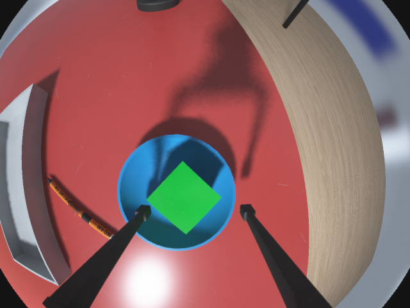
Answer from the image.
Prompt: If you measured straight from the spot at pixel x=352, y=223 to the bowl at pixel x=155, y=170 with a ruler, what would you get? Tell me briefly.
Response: Just about 246.5 cm.

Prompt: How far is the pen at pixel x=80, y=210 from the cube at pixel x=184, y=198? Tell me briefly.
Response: Looks like 14.0 cm.

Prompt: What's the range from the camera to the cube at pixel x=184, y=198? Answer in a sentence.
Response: That's 10.4 cm.

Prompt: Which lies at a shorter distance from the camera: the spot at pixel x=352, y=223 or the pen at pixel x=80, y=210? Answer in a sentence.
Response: The pen at pixel x=80, y=210 is nearer the lens.

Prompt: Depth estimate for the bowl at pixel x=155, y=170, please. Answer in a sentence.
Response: The bowl at pixel x=155, y=170 sits about 14.3 cm away.

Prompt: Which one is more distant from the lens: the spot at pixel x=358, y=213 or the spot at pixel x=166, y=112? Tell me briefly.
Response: the spot at pixel x=358, y=213

